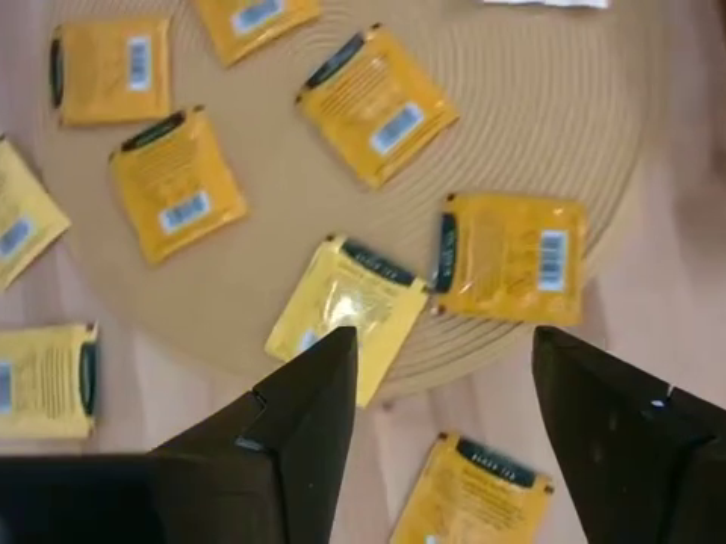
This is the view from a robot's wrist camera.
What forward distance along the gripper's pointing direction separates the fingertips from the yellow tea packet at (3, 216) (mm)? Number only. 197
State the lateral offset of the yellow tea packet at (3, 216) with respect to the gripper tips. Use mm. left by 261
